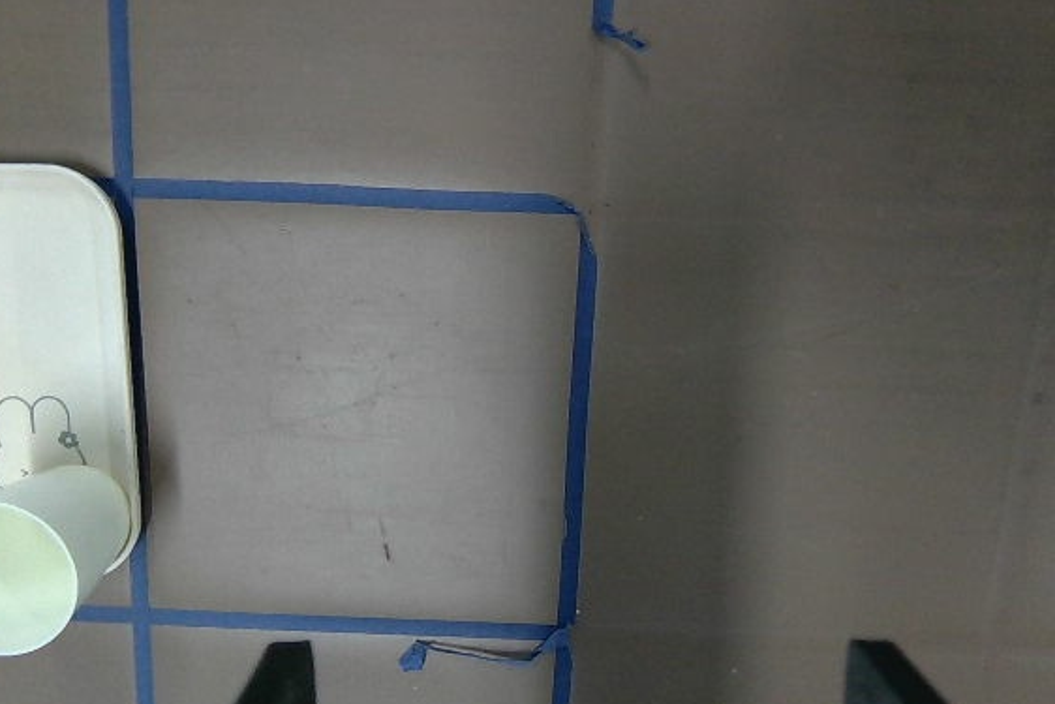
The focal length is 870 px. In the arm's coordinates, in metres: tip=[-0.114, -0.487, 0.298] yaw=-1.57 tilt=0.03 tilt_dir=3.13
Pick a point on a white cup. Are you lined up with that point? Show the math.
White cup: pixel (10, 562)
Where the gripper would land: (548, 371)
Offset right in the image ~ -0.281 m
Offset up in the image ~ -0.090 m
Image right, in the arm's axes = (cos(yaw), sin(yaw)) = (cos(-1.57), sin(-1.57)) = (0.001, -1.000)
Image up, in the arm's axes = (-sin(yaw), cos(yaw)) = (1.000, 0.001)
Move = offset right * image right + offset up * image up = -0.281 * (0.001, -1.000) + (-0.090) * (1.000, 0.001) = (-0.090, 0.281) m
New position = tip + move = (-0.114, -0.487) + (-0.090, 0.281) = (-0.204, -0.206) m
Length of the move = sqrt((-0.090)**2 + 0.281**2) = 0.295 m
Lined up (within 0.02 m)? 0.295 >= 0.02, so no
